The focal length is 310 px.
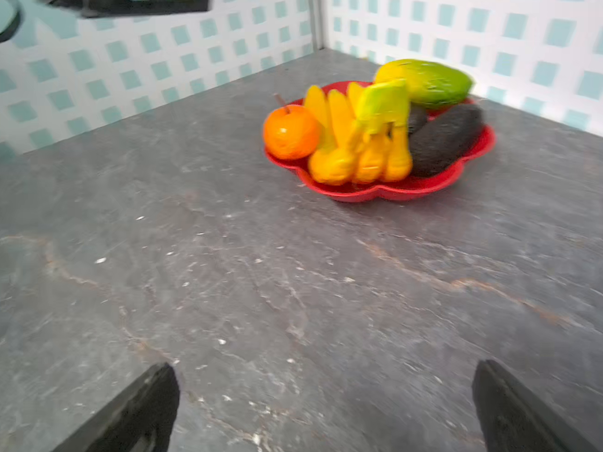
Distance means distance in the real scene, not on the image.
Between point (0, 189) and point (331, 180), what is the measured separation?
0.477 metres

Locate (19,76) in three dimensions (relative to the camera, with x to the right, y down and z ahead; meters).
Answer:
(-0.473, -0.237, 0.548)

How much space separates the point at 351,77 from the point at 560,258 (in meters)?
0.465

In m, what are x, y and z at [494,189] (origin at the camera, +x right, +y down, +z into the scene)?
(0.211, -0.038, 0.321)

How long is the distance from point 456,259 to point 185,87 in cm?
65.8

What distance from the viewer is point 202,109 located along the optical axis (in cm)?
57.0

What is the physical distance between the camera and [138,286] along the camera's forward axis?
305 millimetres

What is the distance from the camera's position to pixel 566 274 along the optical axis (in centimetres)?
24.3

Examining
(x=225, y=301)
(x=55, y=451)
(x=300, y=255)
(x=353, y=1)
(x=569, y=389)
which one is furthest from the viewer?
(x=353, y=1)

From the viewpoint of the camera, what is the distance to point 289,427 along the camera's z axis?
8.11 inches

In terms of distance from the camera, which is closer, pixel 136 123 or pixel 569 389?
pixel 569 389

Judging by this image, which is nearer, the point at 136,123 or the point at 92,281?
the point at 92,281

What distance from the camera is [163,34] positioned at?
62.0 cm

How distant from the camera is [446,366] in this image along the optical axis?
0.213 metres

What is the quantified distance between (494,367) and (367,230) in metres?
0.225

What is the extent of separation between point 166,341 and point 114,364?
0.038 m

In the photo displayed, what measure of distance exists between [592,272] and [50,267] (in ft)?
1.659

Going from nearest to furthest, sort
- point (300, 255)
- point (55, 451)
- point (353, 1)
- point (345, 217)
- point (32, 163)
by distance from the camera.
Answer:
point (55, 451) < point (300, 255) < point (345, 217) < point (32, 163) < point (353, 1)

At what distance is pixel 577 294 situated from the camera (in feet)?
0.755

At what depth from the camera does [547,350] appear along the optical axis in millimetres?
209

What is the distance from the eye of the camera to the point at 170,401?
0.102 meters

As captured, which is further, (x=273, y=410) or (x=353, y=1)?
(x=353, y=1)

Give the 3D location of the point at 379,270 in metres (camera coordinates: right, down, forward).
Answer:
(0.071, 0.036, 0.276)
